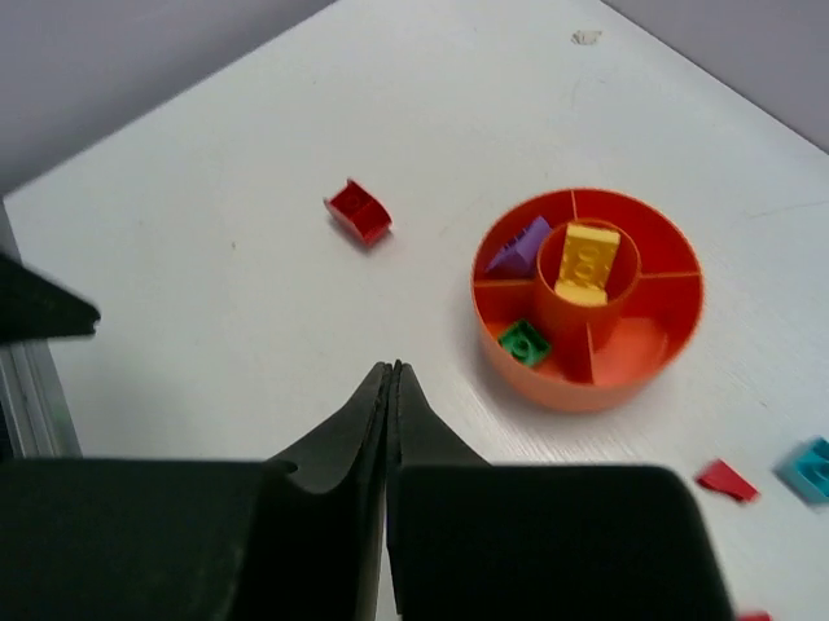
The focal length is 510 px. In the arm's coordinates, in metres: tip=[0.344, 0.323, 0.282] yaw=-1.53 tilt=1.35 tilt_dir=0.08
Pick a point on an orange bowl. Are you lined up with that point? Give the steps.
Orange bowl: at (612, 348)
Going straight down, the gripper lands at: (458, 492)
Offset right in the image ≈ 0.122 m
Offset up in the image ≈ 0.102 m
Image right, in the arm's axes = (cos(yaw), sin(yaw)) = (cos(-1.53), sin(-1.53)) = (0.041, -0.999)
Image up, in the arm's axes = (-sin(yaw), cos(yaw)) = (0.999, 0.041)
Move = offset right × image right + offset up × image up = 0.122 × (0.041, -0.999) + 0.102 × (0.999, 0.041) = (0.107, -0.118) m
New position = tip + move = (0.344, 0.323) + (0.107, -0.118) = (0.451, 0.205) m
Distance to move = √(0.107² + (-0.118)²) = 0.159 m
Lined up (within 0.02 m)? 0.159 ≥ 0.02, so no
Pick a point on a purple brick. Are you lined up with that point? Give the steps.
Purple brick: at (513, 259)
Going straight down, the gripper lands at: (458, 492)
Offset right in the image ≈ 0.047 m
Offset up in the image ≈ 0.133 m
Image right, in the arm's axes = (cos(yaw), sin(yaw)) = (cos(-1.53), sin(-1.53)) = (0.041, -0.999)
Image up, in the arm's axes = (-sin(yaw), cos(yaw)) = (0.999, 0.041)
Move = offset right × image right + offset up × image up = 0.047 × (0.041, -0.999) + 0.133 × (0.999, 0.041) = (0.135, -0.042) m
New position = tip + move = (0.344, 0.323) + (0.135, -0.042) = (0.479, 0.281) m
Distance to move = √(0.135² + (-0.042)²) = 0.141 m
Lined up (within 0.02 m)? 0.141 ≥ 0.02, so no
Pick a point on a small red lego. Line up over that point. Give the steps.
Small red lego: at (352, 207)
Going straight down, the gripper lands at: (458, 492)
Offset right in the image ≈ -0.085 m
Offset up in the image ≈ 0.241 m
Image right, in the arm's axes = (cos(yaw), sin(yaw)) = (cos(-1.53), sin(-1.53)) = (0.041, -0.999)
Image up, in the arm's axes = (-sin(yaw), cos(yaw)) = (0.999, 0.041)
Move = offset right × image right + offset up × image up = -0.085 × (0.041, -0.999) + 0.241 × (0.999, 0.041) = (0.237, 0.095) m
New position = tip + move = (0.344, 0.323) + (0.237, 0.095) = (0.581, 0.418) m
Distance to move = √(0.237² + 0.095²) = 0.255 m
Lined up already (within 0.02 m)? 0.255 ≥ 0.02, so no
